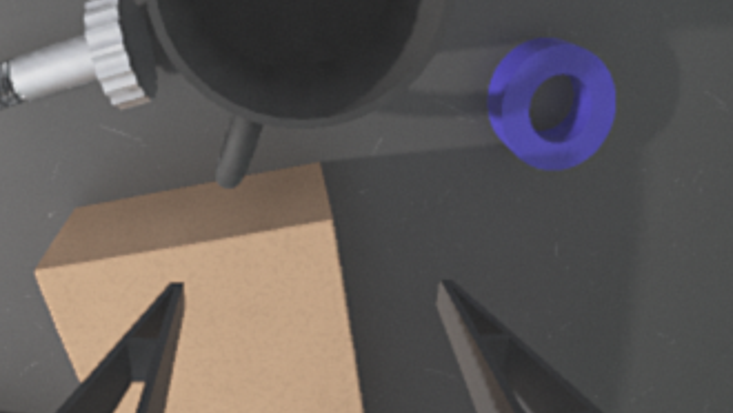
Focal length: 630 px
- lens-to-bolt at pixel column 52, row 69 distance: 21.8 centimeters
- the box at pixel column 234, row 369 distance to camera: 25.1 centimeters
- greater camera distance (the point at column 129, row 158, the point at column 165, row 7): the point at column 129, row 158
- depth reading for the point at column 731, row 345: 38.1 centimeters
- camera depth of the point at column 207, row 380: 25.2 centimeters
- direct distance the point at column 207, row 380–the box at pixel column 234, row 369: 1.3 centimeters
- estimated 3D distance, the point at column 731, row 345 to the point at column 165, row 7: 40.5 centimeters
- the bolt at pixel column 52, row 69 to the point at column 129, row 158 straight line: 6.4 centimeters
